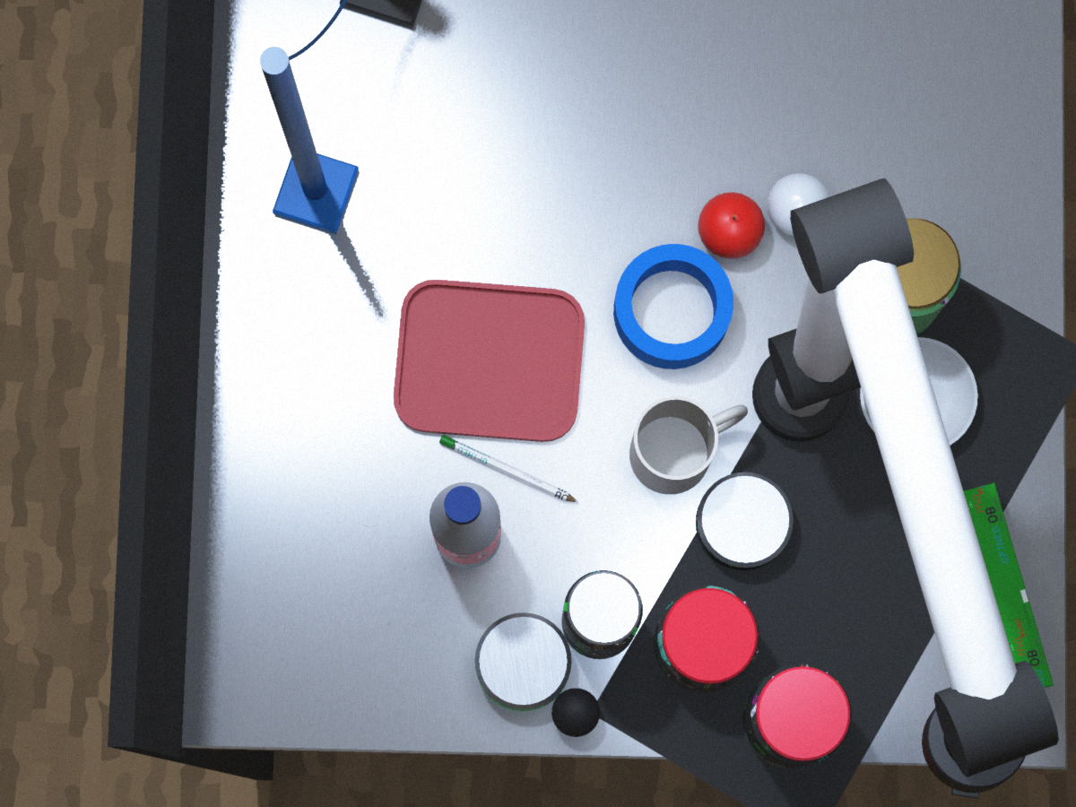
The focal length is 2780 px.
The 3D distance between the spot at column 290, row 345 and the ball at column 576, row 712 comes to 0.42 metres.
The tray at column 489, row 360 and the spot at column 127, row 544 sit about 0.46 metres from each other.
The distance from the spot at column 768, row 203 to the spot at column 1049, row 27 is 0.32 metres.
